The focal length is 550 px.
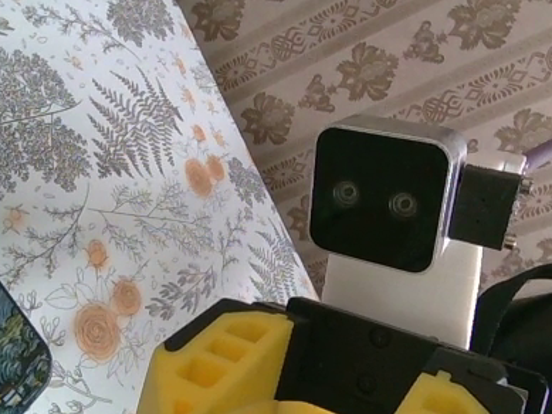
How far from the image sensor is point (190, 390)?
0.124 metres

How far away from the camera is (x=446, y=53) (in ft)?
2.009

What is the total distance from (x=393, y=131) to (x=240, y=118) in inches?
22.15

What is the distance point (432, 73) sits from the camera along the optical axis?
2.044ft

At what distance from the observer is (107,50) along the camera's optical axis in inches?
19.08

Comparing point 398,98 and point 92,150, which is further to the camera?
point 398,98

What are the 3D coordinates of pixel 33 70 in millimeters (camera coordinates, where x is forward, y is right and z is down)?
(398, -175, -99)

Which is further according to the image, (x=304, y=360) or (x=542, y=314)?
(x=542, y=314)

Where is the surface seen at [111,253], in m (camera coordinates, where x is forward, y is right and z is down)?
(0.402, -0.121, 0.034)

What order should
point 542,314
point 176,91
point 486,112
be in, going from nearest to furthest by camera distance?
point 542,314 < point 176,91 < point 486,112

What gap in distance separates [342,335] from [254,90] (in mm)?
555

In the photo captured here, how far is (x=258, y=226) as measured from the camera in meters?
0.623

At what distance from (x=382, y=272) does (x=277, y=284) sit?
0.448 m

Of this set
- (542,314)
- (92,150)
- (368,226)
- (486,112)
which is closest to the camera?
(368,226)

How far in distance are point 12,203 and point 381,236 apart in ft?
0.866

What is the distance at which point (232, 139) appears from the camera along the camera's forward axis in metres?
0.639

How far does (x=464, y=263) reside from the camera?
0.539ft

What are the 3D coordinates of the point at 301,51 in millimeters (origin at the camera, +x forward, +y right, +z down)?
(661, 30, -184)

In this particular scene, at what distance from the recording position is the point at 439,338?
6.72 inches

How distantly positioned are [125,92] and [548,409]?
1.331 feet

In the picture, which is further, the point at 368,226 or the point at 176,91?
the point at 176,91

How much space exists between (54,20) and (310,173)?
360 millimetres

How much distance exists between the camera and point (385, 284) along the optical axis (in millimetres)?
175
